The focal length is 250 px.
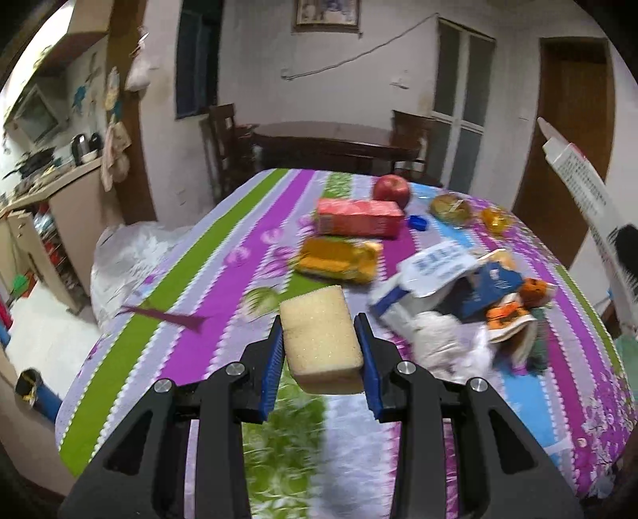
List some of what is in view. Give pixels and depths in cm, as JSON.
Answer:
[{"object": "gold box", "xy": [339, 260], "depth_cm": 29.7}, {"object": "apple", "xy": [391, 190], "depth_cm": 42.2}, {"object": "red carton", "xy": [359, 218], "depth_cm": 35.6}, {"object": "yellow sponge block", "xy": [319, 337], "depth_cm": 10.2}, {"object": "blue cap", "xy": [419, 222], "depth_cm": 41.9}, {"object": "white rag", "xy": [435, 339], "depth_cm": 17.6}]

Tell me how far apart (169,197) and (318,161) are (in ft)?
3.273

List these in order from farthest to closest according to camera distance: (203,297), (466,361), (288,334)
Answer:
(203,297) → (466,361) → (288,334)

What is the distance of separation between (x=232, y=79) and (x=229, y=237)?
235.9 cm

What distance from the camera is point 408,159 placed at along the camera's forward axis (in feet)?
4.041

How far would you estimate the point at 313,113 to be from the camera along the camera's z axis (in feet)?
6.594

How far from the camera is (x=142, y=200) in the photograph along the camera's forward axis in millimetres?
1161

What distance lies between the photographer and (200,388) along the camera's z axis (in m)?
0.069

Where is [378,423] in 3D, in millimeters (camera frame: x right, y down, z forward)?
(43, 118, 153)

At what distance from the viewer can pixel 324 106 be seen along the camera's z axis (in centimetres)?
195.9

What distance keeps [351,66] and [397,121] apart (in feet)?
2.264

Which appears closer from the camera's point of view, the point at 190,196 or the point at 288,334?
the point at 288,334

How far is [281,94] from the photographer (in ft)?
6.238

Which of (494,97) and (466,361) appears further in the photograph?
(494,97)

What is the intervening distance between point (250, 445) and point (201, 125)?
208.4 centimetres

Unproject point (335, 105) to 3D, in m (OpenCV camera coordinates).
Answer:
(0.134, -1.493, 1.944)

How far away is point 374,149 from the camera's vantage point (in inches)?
44.56

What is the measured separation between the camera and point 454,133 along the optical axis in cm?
199.5
